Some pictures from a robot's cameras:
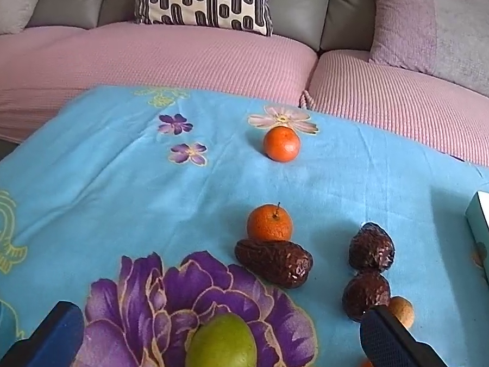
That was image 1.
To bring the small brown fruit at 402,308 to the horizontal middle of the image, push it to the left.
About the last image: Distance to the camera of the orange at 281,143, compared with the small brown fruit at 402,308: farther.
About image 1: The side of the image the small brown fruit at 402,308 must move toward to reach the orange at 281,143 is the left.
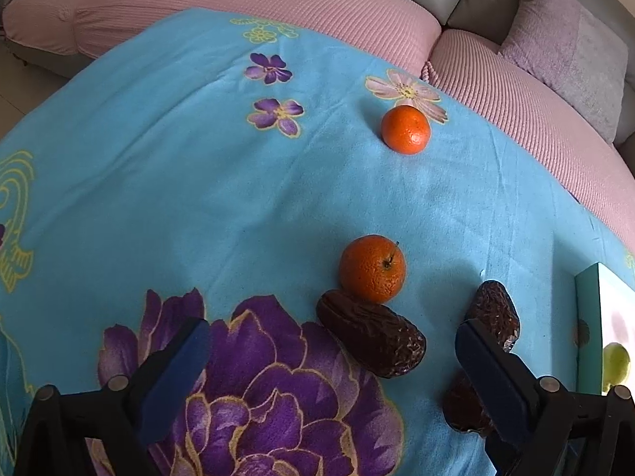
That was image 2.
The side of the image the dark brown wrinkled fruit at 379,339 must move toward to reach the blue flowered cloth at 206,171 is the left.
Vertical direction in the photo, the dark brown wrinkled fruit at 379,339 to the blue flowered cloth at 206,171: up.
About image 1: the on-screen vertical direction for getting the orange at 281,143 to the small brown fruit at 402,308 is down
